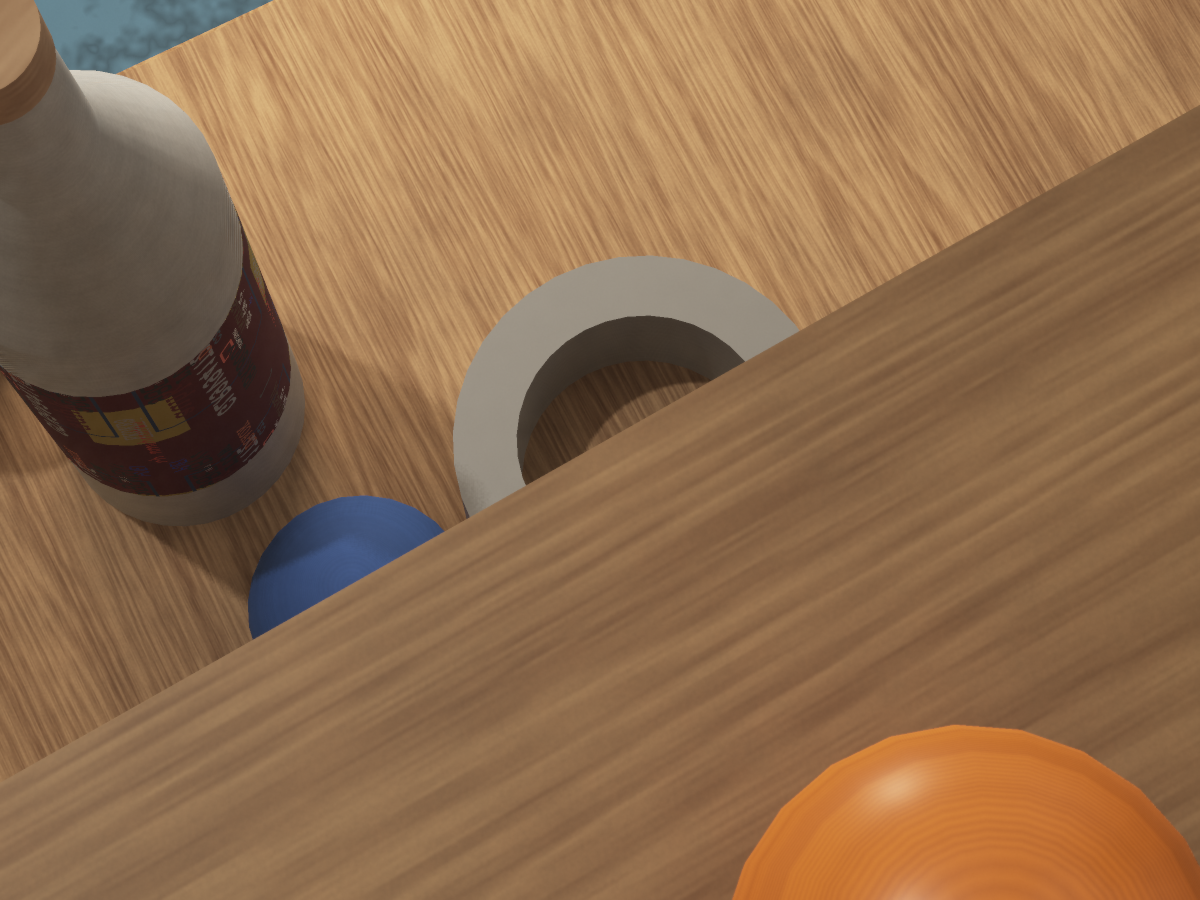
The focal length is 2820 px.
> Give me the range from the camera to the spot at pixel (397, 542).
31.9 inches.
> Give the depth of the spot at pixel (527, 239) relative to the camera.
35.3 inches.
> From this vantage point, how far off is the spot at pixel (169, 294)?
27.2 inches.
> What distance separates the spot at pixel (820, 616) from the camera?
17.1 inches.
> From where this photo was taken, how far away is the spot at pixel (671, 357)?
34.6 inches.
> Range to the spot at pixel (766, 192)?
35.5 inches.
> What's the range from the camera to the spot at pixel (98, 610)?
34.2 inches.
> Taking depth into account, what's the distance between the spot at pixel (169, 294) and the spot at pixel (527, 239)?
8.8 inches.
